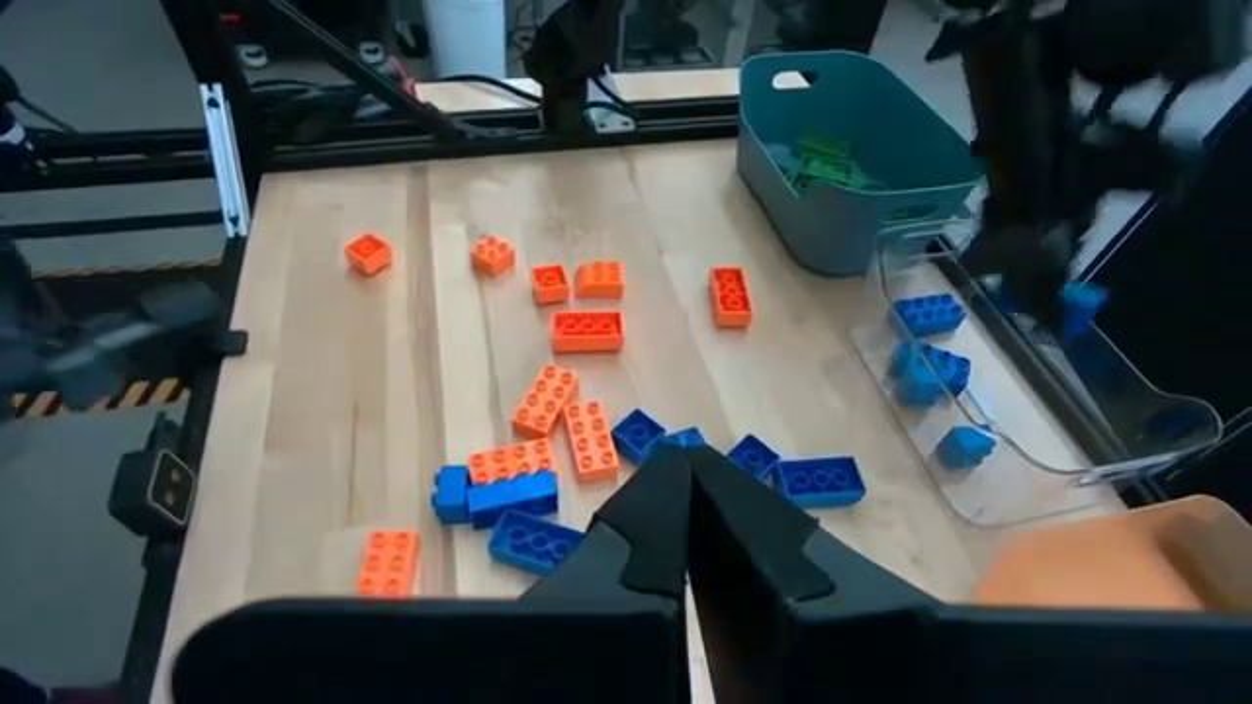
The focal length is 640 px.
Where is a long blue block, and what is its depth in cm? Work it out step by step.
Location: (523, 491)
Opposite edges: (468, 509), (555, 489)
Span in pixels = √((555 - 468)² + (509 - 489)²) = 89 px
True span ≈ 6.2 cm
Depth = focal length × true span / span in pixels = 640 × 6.2 / 89 = 44.6 cm
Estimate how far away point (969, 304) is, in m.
0.656
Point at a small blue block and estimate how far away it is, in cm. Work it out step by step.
Location: (818, 482)
Opposite edges: (777, 483), (861, 483)
Span in pixels = 861 - 777 = 84 px
True span ≈ 6.7 cm
Depth = focal length × true span / span in pixels = 640 × 6.7 / 84 = 51.0 cm
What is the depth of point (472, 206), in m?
0.708
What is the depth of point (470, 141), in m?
0.758
